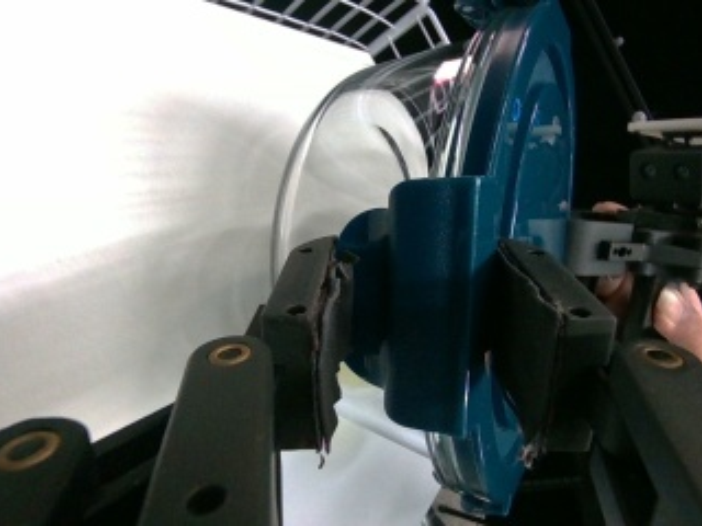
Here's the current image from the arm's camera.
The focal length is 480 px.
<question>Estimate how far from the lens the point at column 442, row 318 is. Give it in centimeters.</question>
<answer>9.2 cm</answer>
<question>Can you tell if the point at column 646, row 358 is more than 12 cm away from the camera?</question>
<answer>no</answer>
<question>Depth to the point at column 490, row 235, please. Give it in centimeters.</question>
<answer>9.4 cm</answer>
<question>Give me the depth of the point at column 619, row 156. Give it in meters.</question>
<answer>1.005 m</answer>
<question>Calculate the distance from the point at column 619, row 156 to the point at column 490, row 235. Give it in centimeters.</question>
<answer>109.1 cm</answer>
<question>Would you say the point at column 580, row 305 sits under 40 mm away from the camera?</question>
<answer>no</answer>
